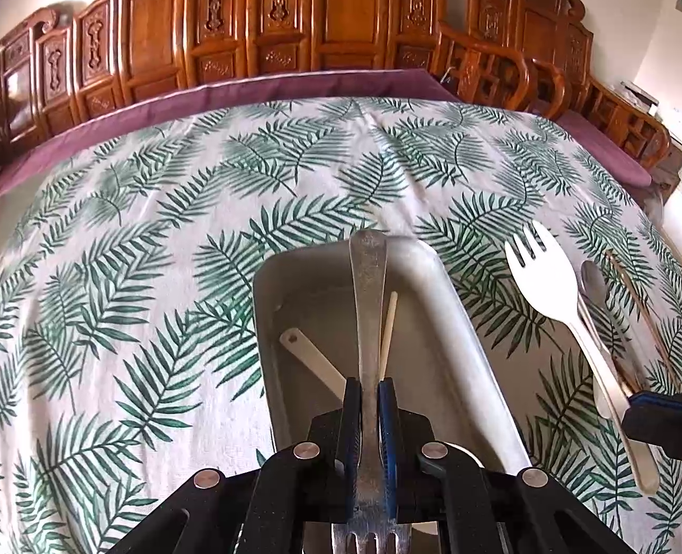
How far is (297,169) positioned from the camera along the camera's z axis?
0.36 metres

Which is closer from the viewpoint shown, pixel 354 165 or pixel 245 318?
pixel 245 318

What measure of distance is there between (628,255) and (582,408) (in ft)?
0.90

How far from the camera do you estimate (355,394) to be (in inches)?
4.24

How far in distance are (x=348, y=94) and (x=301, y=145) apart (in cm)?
53.7

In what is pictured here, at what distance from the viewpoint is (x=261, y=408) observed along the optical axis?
19.6 centimetres

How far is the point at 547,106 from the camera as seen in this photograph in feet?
2.17

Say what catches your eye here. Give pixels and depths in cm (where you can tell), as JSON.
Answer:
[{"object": "plastic fork", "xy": [555, 286]}, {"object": "grey tray", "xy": [455, 318], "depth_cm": 19.4}, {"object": "metal fork", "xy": [368, 318], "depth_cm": 14.0}]

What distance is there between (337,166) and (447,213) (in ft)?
0.45

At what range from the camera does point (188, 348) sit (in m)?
0.22

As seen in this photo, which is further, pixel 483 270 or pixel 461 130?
pixel 461 130

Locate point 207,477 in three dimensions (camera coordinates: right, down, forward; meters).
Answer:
(-0.035, 0.049, 0.065)

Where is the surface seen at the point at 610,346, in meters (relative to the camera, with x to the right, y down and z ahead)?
(0.261, 0.062, 0.229)

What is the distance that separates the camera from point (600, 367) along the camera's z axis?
96 mm

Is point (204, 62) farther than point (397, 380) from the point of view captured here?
Yes

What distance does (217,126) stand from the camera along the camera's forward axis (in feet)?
1.45

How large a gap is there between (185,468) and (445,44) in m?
1.30

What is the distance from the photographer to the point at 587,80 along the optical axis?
0.99 metres
